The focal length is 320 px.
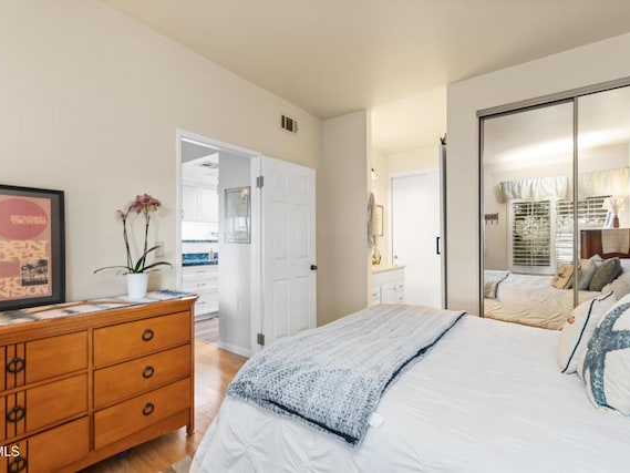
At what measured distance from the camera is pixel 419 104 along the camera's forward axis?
3589 mm

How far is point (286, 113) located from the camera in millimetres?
3545

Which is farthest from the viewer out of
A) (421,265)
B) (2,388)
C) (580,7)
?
(421,265)

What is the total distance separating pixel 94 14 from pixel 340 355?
256 centimetres

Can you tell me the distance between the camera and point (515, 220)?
2.78 metres

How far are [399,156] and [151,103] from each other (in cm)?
405

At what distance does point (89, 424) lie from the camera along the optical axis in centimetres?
163

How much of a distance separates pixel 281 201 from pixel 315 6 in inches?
69.3

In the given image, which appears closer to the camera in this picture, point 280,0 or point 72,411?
point 72,411

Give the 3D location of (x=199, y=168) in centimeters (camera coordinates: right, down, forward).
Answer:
(-194, -114, 543)

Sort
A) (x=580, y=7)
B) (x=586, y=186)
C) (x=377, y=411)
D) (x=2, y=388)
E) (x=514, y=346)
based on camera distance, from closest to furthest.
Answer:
(x=377, y=411) → (x=2, y=388) → (x=514, y=346) → (x=580, y=7) → (x=586, y=186)

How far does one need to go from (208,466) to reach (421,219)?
4.47 meters

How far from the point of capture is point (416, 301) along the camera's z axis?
514 cm

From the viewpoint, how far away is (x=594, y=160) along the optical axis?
240 centimetres

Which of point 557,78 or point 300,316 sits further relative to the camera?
point 300,316

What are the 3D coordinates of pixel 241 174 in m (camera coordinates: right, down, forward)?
(-0.80, -0.69, 3.54)

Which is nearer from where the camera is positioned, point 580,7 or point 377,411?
point 377,411

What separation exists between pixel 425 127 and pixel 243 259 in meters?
2.99

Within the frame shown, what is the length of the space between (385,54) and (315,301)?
2.61 metres

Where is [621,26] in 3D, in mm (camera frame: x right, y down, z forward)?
(2217, -1518, 2195)

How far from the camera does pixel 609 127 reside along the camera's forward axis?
2.35m

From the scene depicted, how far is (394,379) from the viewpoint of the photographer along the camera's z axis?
1.26m

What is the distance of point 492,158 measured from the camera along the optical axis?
288 cm
